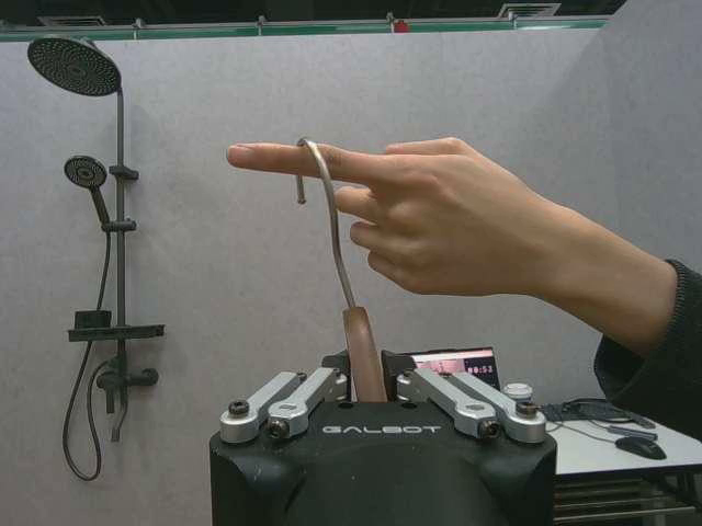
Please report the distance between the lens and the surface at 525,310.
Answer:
1.567m
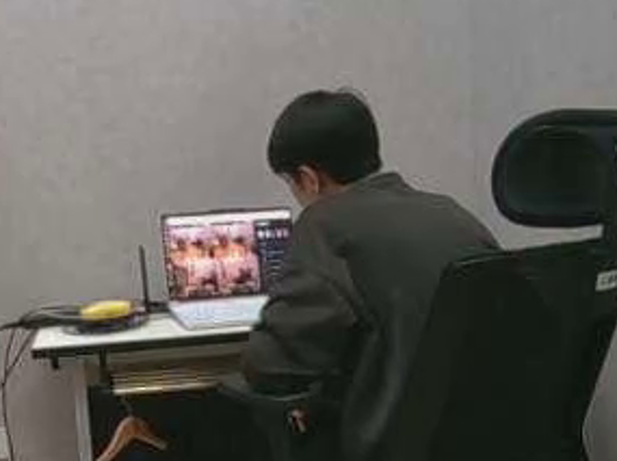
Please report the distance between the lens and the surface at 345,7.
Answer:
2.435m
